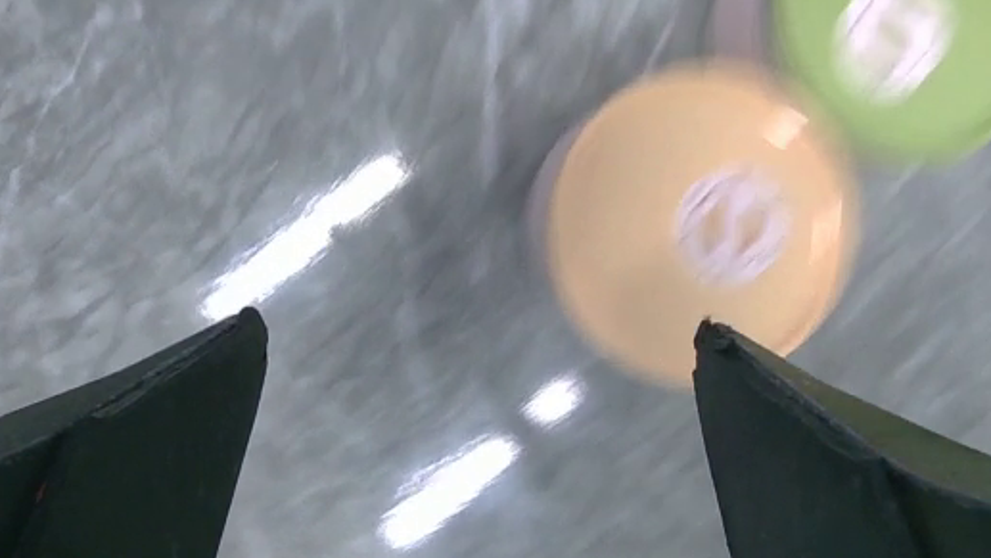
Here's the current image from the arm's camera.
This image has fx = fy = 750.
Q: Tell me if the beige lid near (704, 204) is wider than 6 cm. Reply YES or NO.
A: YES
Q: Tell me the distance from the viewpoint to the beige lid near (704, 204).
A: The camera sees the beige lid near (704, 204) at a depth of 27.5 cm.
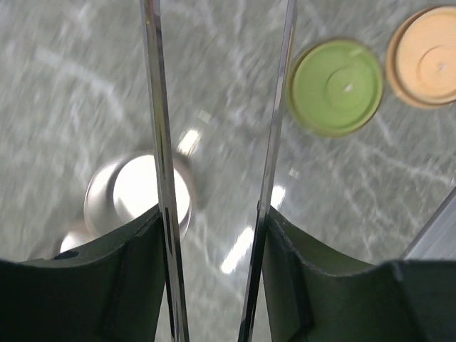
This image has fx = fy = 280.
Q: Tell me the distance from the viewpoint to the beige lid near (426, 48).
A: The camera sees the beige lid near (426, 48) at a depth of 32.2 cm.
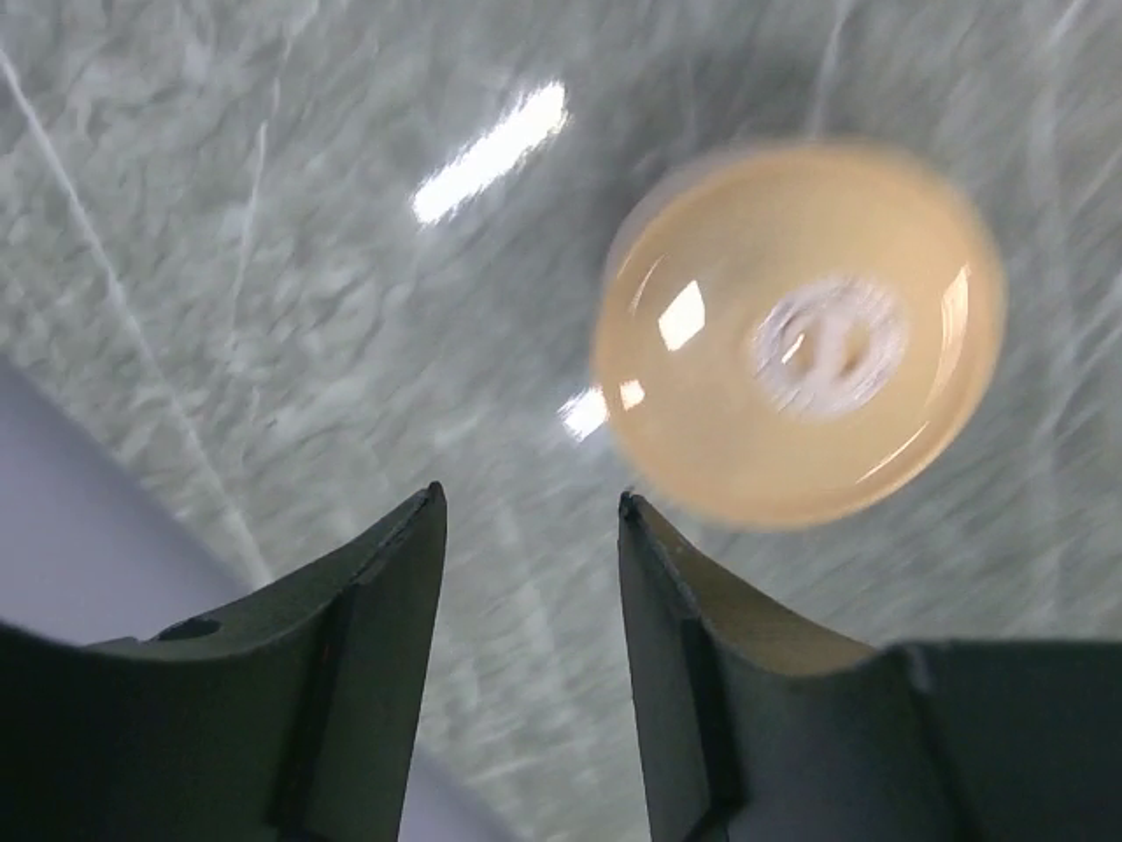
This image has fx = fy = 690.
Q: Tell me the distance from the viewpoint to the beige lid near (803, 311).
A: The camera sees the beige lid near (803, 311) at a depth of 19.5 cm.
